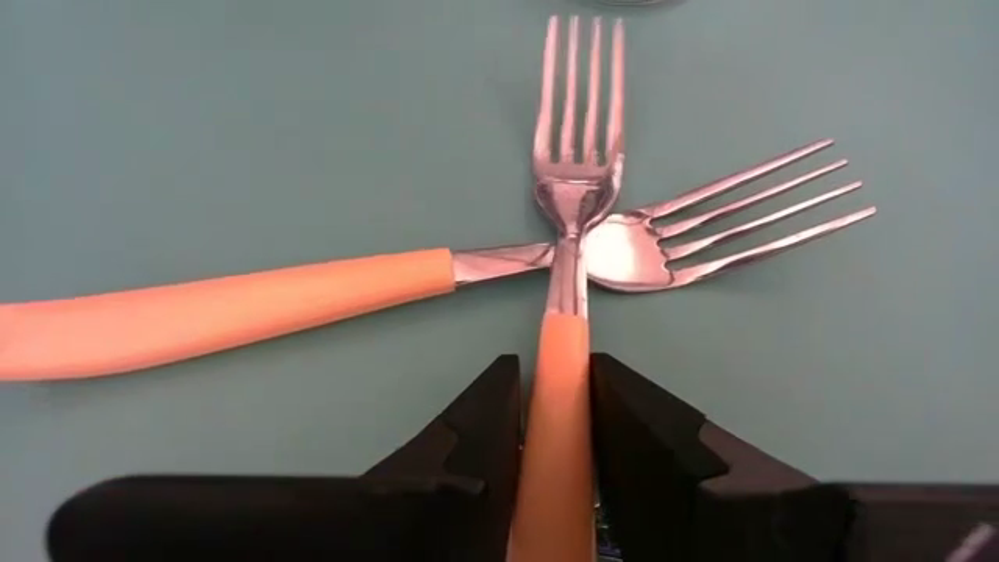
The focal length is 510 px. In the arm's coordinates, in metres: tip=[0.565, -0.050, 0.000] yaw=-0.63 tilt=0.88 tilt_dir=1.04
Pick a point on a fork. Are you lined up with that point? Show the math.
Fork: at (550, 389)
Where the gripper would land if lowered straight down: (550, 373)
Offset right in the image ≈ 0.000 m
Offset up in the image ≈ -0.007 m
Image right, in the arm's axes = (cos(yaw), sin(yaw)) = (cos(-0.63), sin(-0.63)) = (0.808, -0.589)
Image up, in the arm's axes = (-sin(yaw), cos(yaw)) = (0.589, 0.808)
Move = offset right · image right + offset up · image up = 0.000 · (0.808, -0.589) + (-0.007) · (0.589, 0.808) = (-0.004, -0.006) m
Target = tip + move = (0.565, -0.050) + (-0.004, -0.006) = (0.561, -0.056) m
Length of the move = √((-0.004)² + (-0.006)²) = 0.007 m
Lined up (within 0.02 m)? 0.007 < 0.02, so yes
